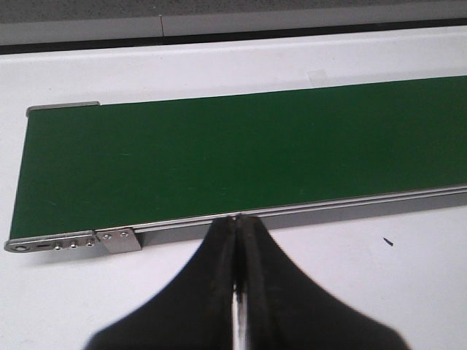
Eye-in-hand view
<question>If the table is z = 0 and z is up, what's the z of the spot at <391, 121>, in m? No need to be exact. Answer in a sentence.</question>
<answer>Its height is 0.07 metres.</answer>
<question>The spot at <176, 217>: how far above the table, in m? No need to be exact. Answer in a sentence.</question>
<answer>Its height is 0.07 metres.</answer>
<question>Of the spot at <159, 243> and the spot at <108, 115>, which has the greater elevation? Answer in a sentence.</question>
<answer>It's the spot at <108, 115>.</answer>
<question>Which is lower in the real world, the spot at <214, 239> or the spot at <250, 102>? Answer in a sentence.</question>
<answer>It's the spot at <250, 102>.</answer>
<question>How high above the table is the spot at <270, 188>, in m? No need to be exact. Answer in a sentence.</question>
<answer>It's 0.07 metres up.</answer>
